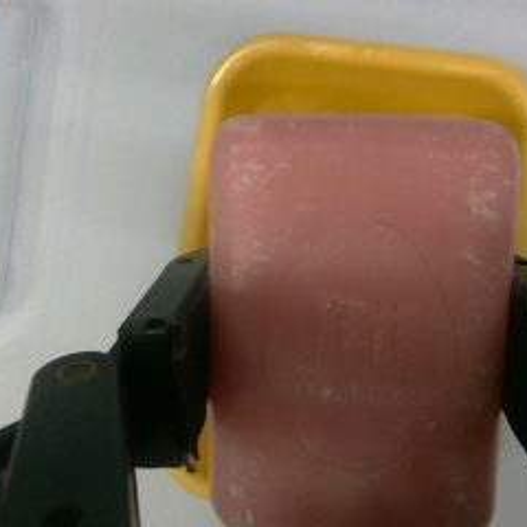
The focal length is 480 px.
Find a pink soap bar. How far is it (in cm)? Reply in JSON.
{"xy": [363, 203], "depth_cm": 6.8}
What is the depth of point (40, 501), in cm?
4.6
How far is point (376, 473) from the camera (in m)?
0.070
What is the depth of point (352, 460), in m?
0.070
